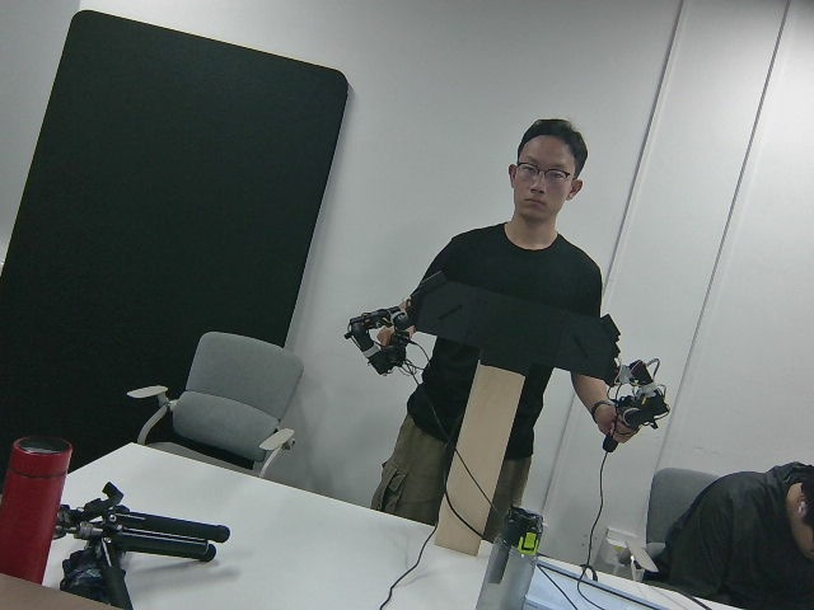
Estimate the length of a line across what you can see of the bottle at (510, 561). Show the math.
Actual size ≈ 6.7 cm
Opposite edges: (489, 556), (533, 568)
Apparent size = √((533 - 489)² + (568 - 556)²) = 46 px
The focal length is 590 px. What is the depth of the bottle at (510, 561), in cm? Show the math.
Depth = focal length × actual size / apparent size = 590 × 6.7 / 46 = 85.9 cm
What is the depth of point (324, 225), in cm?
251.3
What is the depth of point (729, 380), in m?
2.503
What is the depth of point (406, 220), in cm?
250.4
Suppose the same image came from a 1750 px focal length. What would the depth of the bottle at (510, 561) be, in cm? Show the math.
Depth = focal length × actual size / apparent size = 1750 × 6.7 / 46 = 254.9 cm
